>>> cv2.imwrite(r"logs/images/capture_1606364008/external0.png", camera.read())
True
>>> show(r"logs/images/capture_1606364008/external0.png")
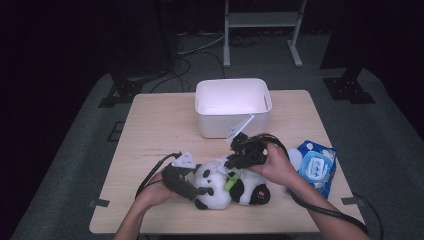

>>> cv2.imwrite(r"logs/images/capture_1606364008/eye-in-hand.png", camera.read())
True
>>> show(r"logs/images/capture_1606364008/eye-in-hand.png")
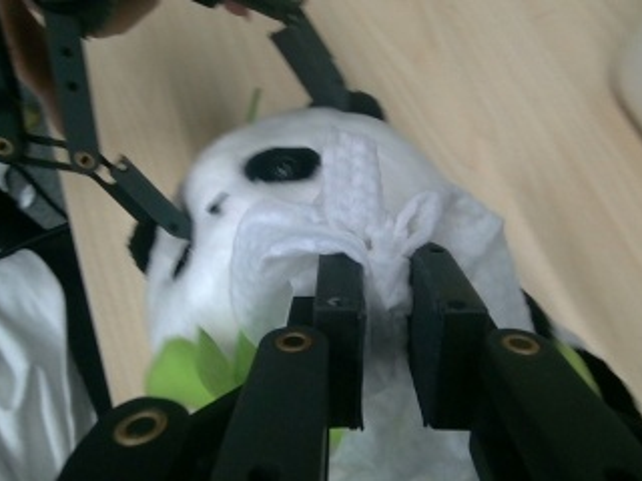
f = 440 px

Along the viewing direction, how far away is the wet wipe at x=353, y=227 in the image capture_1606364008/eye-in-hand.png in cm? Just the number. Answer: 9.8
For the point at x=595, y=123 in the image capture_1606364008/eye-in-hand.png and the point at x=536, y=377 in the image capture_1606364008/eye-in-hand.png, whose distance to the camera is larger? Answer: point at x=595, y=123 in the image capture_1606364008/eye-in-hand.png
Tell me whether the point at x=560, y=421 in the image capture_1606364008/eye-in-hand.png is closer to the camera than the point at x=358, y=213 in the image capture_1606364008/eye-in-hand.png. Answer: Yep
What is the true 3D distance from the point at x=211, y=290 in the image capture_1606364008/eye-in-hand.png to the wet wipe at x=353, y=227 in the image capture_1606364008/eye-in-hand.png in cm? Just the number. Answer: 5.9
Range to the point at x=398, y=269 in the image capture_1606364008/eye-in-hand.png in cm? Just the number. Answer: 9.5
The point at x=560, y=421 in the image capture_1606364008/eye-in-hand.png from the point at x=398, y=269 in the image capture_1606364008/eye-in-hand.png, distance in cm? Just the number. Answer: 4.8
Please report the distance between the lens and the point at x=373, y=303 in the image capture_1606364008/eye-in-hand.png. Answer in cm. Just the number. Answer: 9.3
